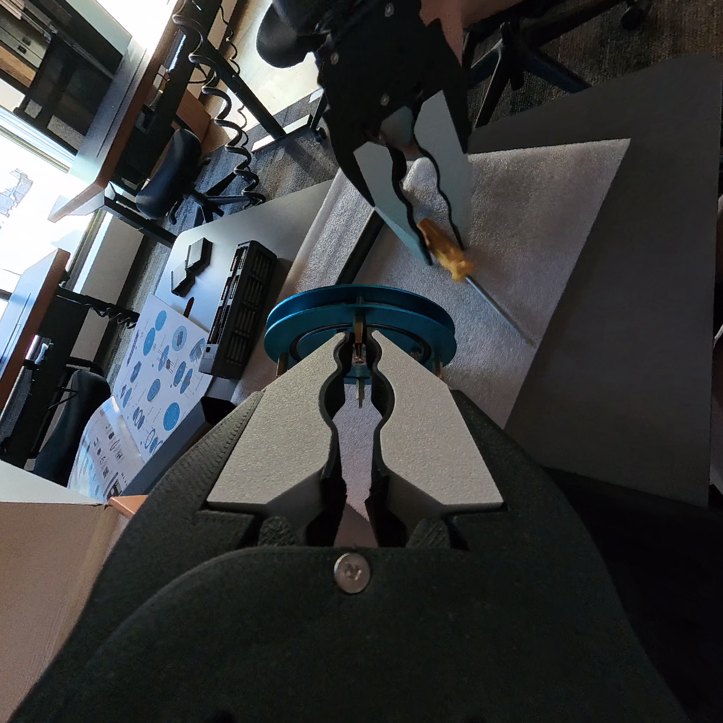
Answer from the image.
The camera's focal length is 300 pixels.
farther one between the point at (110, 485) and the point at (661, 424): The point at (110, 485)
depth offset the point at (13, 141) relative to the point at (229, 144): 175.3 cm
the point at (537, 87) depth from viewpoint: 104.4 cm
the point at (293, 101) depth (from camera): 208.2 cm
the point at (246, 243) camera range: 37.6 cm
distance the point at (661, 424) to the point at (229, 144): 73.8 cm
